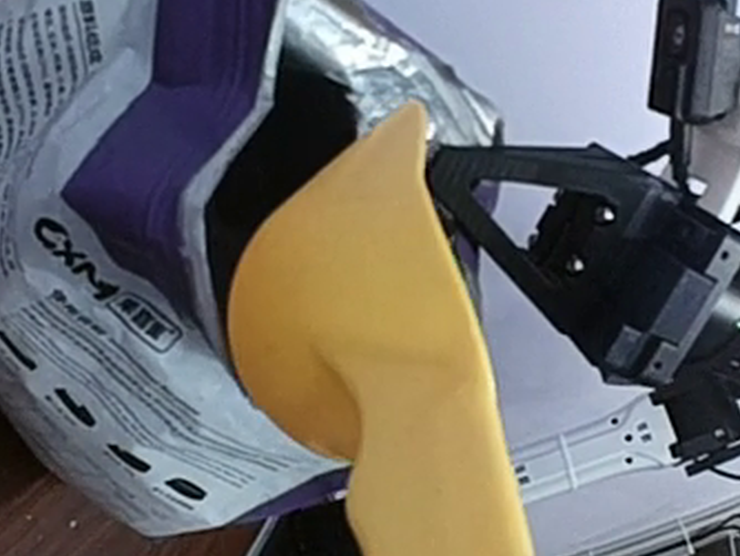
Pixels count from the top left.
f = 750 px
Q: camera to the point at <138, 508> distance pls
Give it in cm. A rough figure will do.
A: The camera is 29 centimetres from the point at <138, 508>.
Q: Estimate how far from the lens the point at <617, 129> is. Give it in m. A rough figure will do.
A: 0.72 metres or so.
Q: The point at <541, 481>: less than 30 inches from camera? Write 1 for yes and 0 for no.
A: 1
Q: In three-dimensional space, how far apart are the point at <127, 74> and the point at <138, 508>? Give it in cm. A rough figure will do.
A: Somewhere around 18 centimetres.
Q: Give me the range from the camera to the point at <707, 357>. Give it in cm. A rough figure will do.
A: Depth: 28 centimetres.
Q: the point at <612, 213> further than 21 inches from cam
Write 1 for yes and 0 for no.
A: 0
